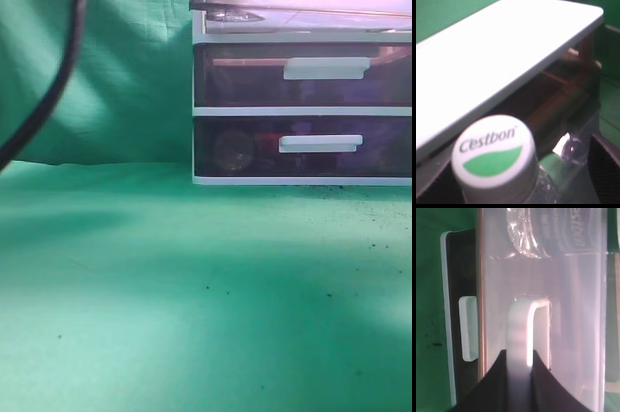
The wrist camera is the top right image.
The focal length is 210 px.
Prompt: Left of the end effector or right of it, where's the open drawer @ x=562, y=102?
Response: Right.

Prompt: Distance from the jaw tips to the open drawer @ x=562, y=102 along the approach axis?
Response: 8.0 inches.

